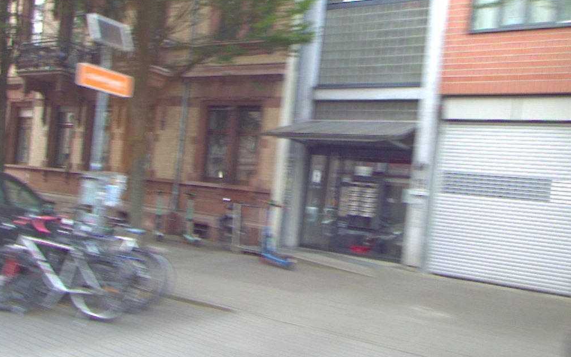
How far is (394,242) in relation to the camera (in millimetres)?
14532

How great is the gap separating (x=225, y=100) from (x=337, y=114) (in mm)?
3429

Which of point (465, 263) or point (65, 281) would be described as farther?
point (465, 263)

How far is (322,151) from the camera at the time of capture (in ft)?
46.0

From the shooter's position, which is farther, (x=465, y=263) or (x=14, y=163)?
(x=14, y=163)

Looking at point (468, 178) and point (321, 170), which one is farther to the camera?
point (321, 170)

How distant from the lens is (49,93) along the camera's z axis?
66.0 feet

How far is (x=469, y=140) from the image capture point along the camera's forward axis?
11672 millimetres

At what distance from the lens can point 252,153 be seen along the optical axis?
65.7 feet

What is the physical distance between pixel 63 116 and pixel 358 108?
38.1 ft

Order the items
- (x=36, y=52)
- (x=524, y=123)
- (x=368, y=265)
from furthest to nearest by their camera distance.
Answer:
1. (x=36, y=52)
2. (x=368, y=265)
3. (x=524, y=123)

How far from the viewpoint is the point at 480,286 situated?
10.5 meters

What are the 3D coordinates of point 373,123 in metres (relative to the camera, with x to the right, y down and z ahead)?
(2.07, -1.22, 12.99)

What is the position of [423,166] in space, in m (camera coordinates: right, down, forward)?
(3.00, -0.25, 11.89)

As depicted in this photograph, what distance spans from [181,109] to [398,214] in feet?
22.3

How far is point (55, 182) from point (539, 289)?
619 inches

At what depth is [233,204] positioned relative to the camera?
15.0 metres

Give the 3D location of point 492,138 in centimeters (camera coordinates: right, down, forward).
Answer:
(431, -80, 1138)

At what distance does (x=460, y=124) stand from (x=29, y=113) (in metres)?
16.4

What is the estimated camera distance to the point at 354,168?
1342 cm

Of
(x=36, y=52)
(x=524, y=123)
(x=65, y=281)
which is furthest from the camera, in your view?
(x=36, y=52)

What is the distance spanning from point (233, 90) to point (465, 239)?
7.40 m

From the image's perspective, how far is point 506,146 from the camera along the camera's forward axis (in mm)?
11194
